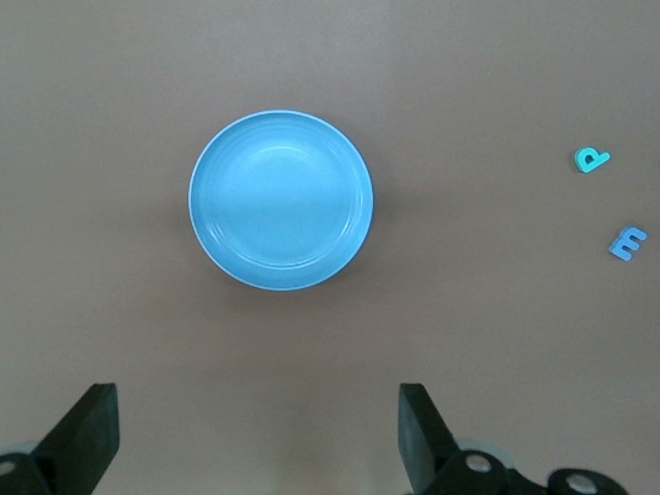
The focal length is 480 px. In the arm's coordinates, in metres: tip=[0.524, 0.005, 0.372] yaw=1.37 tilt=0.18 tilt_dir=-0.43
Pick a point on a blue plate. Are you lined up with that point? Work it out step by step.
Blue plate: at (281, 190)
Going straight down, the gripper lands at: (293, 182)
Offset right in the picture ≈ -0.014 m
Offset up in the picture ≈ -0.009 m
Picture right, in the arm's axes = (cos(yaw), sin(yaw)) = (cos(1.37), sin(1.37)) = (0.199, 0.980)
Picture up, in the arm's axes = (-sin(yaw), cos(yaw)) = (-0.980, 0.199)
Move = offset right × picture right + offset up × picture up = -0.014 × (0.199, 0.980) + (-0.009) × (-0.980, 0.199) = (0.006, -0.016) m
New position = tip + move = (0.524, 0.005) + (0.006, -0.016) = (0.530, -0.011) m
Length of the move = √(0.006² + (-0.016)²) = 0.017 m
Lined up (within 0.02 m)? 0.017 < 0.02, so yes
